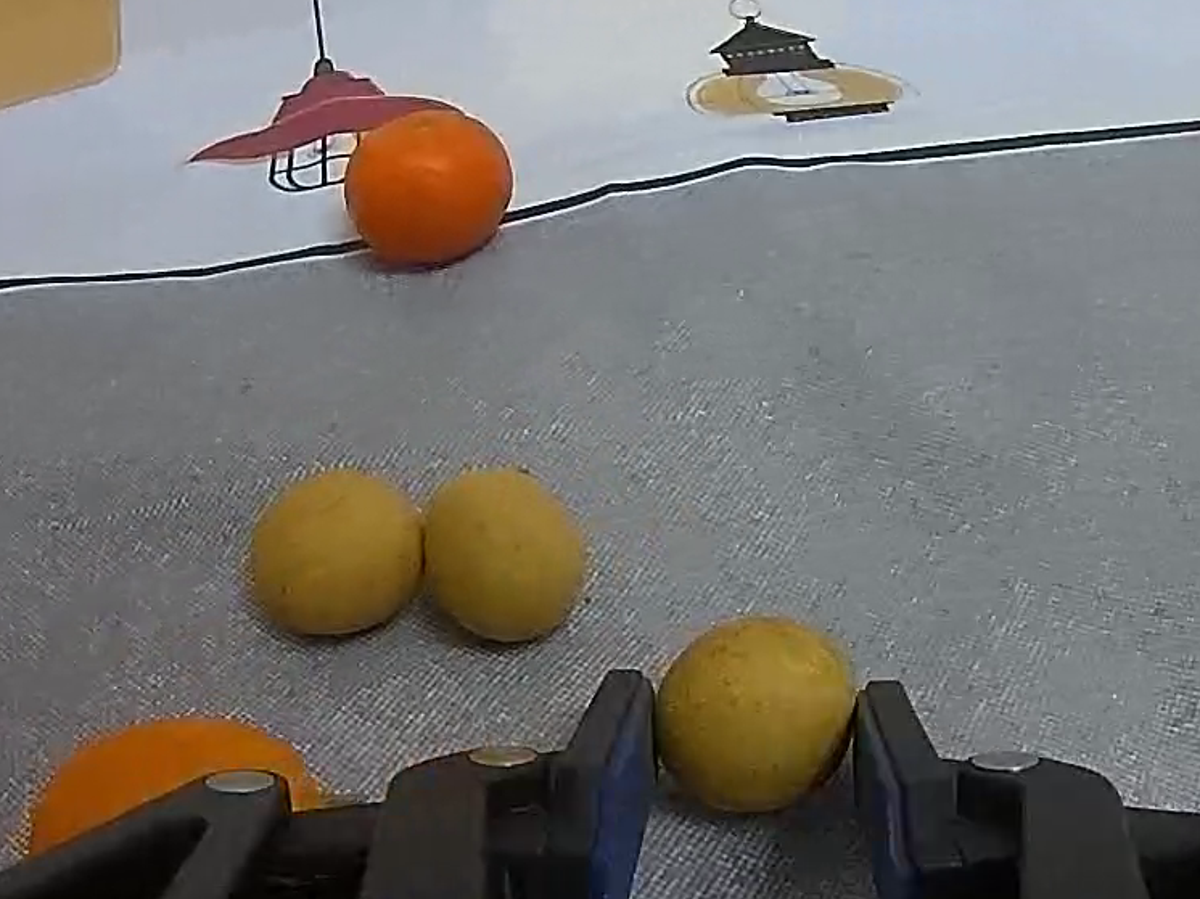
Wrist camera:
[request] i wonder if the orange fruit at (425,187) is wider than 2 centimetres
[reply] Yes.
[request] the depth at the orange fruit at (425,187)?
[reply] 0.254 metres.
